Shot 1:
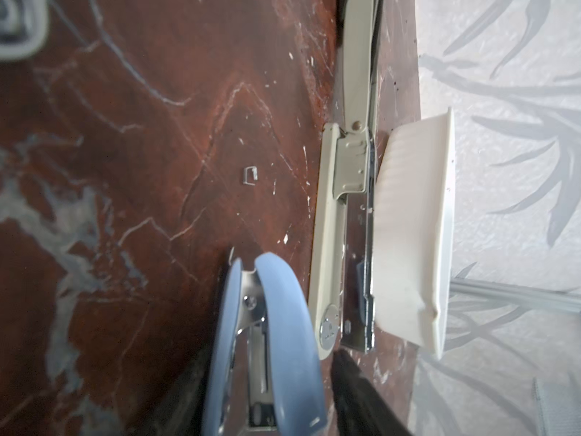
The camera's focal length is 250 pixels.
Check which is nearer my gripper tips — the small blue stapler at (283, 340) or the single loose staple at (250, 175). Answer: The small blue stapler.
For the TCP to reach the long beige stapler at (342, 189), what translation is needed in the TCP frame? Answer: You'd move 5 centimeters to the right, 3 centimeters up and 9 centimeters forward.
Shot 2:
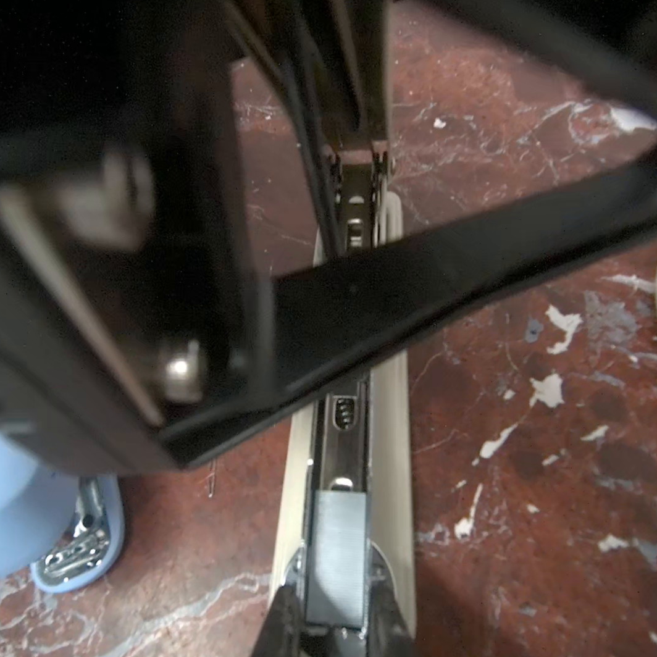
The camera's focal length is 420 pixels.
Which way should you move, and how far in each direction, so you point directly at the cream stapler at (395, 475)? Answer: 2 centimeters to the right and 1 centimeter up, roughly.
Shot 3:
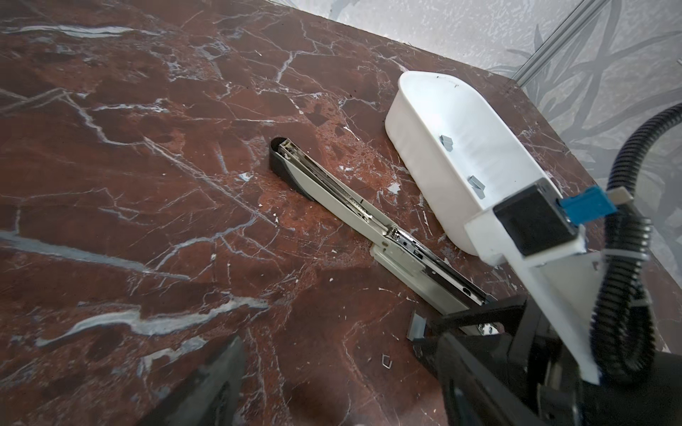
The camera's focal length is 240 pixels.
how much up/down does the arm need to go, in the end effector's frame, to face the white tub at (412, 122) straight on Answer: I'd say 5 centimeters up.
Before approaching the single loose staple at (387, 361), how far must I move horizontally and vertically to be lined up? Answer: 4 centimeters to the right and 10 centimeters down in the gripper's frame.
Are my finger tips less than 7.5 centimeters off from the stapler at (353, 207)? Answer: no
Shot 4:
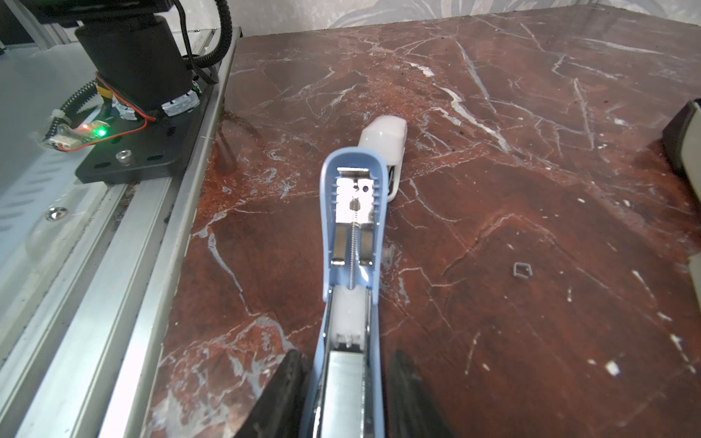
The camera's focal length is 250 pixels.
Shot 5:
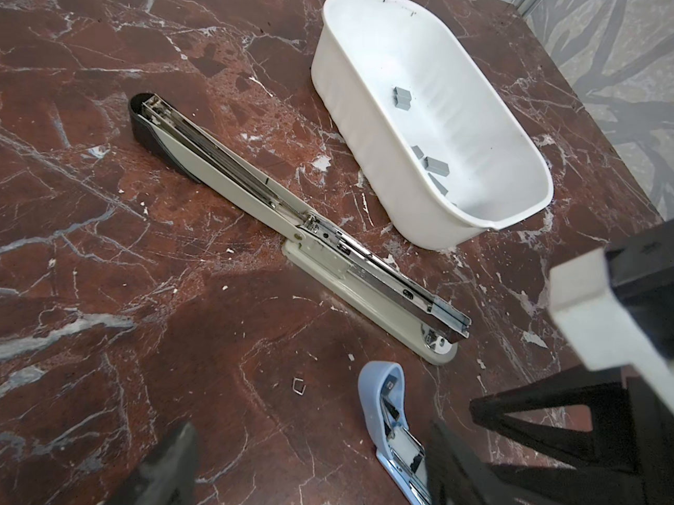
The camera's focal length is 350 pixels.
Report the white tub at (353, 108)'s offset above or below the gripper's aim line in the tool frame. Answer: Target offset 5 centimeters up.
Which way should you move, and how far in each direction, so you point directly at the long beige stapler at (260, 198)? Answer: 3 centimeters to the left and 0 centimeters up should do it.
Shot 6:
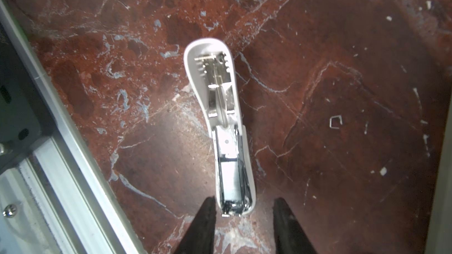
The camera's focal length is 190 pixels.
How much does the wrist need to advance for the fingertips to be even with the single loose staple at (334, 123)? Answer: Around 5 centimeters to go.
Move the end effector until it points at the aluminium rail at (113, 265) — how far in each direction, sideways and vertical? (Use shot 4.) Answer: 12 centimeters to the left and 1 centimeter up to line up with the aluminium rail at (113, 265).
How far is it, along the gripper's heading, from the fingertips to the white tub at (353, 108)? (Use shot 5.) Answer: About 26 centimeters, forward only.
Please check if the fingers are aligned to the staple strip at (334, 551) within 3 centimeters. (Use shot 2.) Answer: yes
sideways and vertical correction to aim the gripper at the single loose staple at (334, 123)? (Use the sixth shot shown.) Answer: Shift it 7 centimeters to the right and 1 centimeter up.
